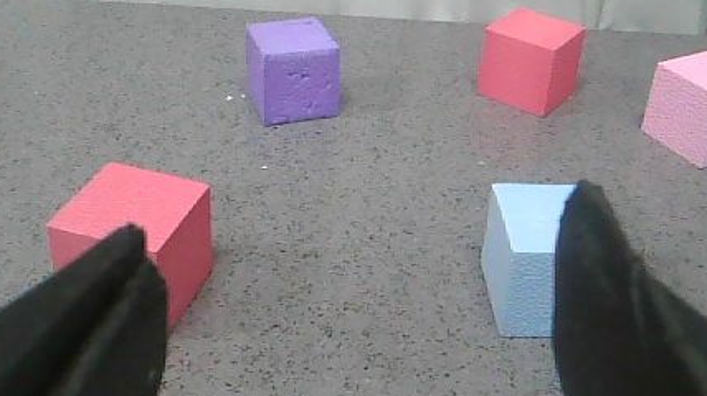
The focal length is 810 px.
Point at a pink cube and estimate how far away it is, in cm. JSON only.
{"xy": [169, 205], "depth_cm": 42.1}
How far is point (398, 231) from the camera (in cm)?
51.2
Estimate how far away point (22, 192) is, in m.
0.527
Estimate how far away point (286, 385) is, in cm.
40.1
